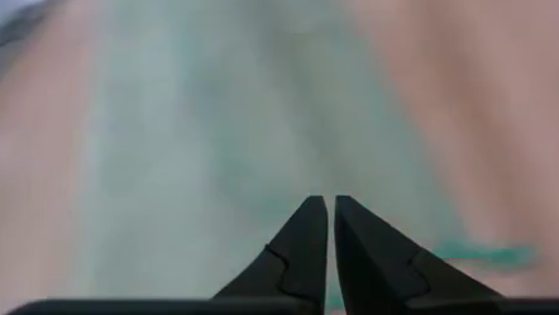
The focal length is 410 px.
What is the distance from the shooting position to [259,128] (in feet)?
0.839

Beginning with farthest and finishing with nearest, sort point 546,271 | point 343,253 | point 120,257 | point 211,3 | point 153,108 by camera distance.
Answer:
point 211,3 → point 153,108 → point 120,257 → point 546,271 → point 343,253

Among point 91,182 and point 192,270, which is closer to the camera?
point 192,270

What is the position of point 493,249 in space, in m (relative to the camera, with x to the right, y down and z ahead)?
(0.094, 0.041, 0.177)

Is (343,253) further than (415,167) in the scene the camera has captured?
No

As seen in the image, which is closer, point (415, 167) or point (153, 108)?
point (415, 167)

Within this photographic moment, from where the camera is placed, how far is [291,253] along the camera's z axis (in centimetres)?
7.3

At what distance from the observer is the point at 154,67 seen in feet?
1.058

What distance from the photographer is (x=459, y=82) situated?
0.230m

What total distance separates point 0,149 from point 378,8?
1.004 ft

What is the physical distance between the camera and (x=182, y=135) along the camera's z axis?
272 millimetres

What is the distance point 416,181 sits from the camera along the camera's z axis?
20.5 cm

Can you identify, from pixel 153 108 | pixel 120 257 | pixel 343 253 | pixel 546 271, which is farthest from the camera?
pixel 153 108

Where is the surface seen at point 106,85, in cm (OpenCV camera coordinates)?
(-13.7, -5.8, 32.8)

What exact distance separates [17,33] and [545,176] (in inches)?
18.48

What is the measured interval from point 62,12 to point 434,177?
0.406 meters

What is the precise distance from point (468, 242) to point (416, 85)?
0.098m

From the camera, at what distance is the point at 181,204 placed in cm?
24.1

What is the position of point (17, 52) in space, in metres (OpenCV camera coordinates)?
(-0.256, -0.103, 0.402)

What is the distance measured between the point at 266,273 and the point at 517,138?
18.5 cm

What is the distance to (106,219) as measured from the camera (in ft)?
0.828

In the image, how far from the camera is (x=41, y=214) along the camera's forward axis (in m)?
0.271

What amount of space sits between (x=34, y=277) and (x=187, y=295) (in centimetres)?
10.3
